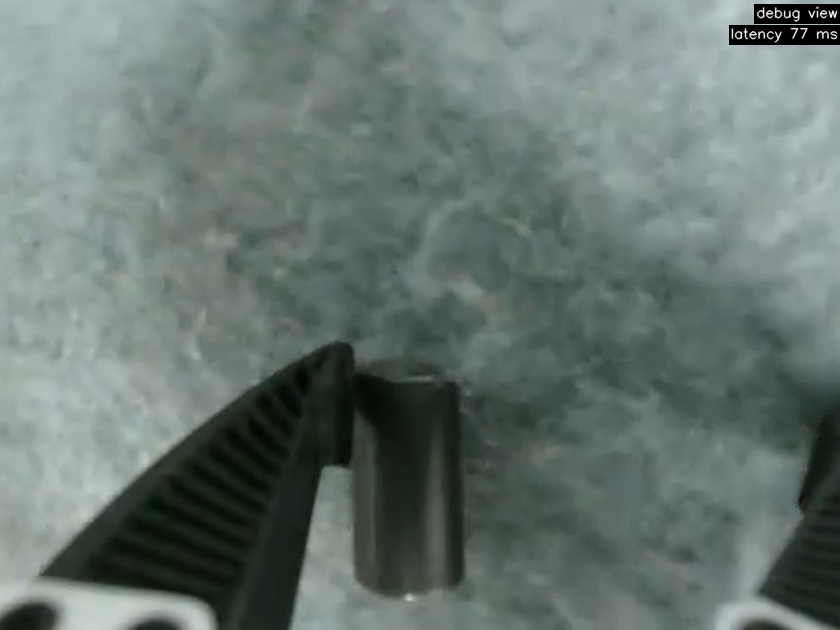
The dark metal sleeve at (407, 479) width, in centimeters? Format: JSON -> {"result_cm": 1.7}
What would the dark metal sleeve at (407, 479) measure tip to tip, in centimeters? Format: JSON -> {"result_cm": 3.5}
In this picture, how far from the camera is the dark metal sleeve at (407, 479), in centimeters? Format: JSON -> {"result_cm": 11.7}
